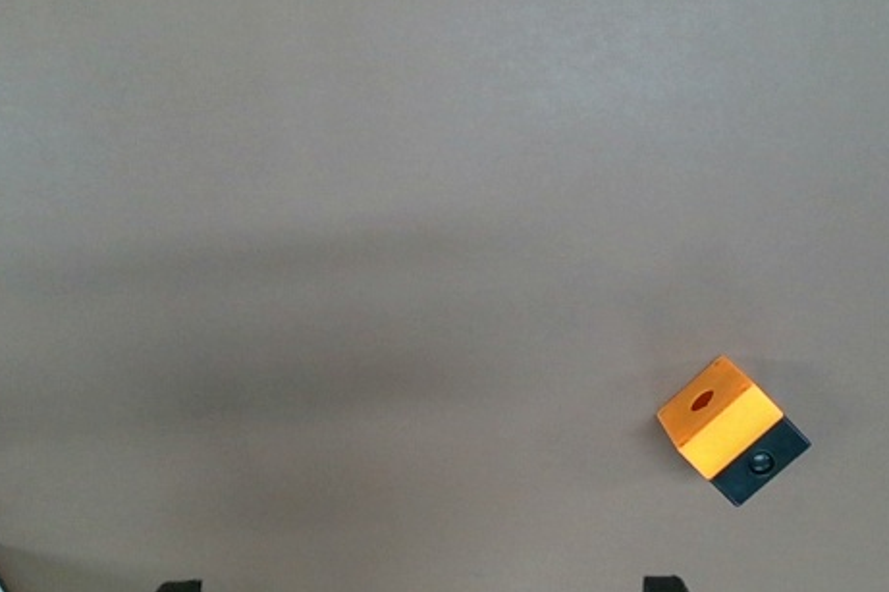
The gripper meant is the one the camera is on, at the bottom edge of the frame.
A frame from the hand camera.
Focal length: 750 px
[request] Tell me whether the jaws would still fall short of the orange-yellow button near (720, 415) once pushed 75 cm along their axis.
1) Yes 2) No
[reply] 2
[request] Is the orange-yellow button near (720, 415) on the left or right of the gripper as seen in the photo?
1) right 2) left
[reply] 1
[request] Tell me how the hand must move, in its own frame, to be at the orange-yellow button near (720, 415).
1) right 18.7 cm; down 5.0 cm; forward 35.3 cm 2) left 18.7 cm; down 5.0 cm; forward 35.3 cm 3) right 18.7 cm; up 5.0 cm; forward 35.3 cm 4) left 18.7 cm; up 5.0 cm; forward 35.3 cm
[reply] 1
